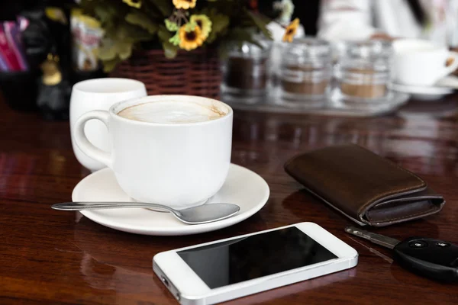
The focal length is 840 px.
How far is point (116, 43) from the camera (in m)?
0.846
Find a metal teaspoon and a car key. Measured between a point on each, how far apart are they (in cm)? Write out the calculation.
Metal teaspoon: pixel (179, 214), depth ≈ 59.3 cm
Car key: pixel (419, 254), depth ≈ 55.7 cm
Gap across the image ≈ 16.4 cm
Depth gap = 59.3 - 55.7 = 3.6 cm
Total distance = √(gap across the image² + depth gap²) = √(16.4² + 3.6²) = 16.8 cm
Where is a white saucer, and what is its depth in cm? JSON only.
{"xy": [165, 222], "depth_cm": 59.7}
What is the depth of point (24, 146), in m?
0.798
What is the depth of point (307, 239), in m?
0.575
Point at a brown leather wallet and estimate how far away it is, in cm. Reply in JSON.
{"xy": [364, 185], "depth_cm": 62.8}
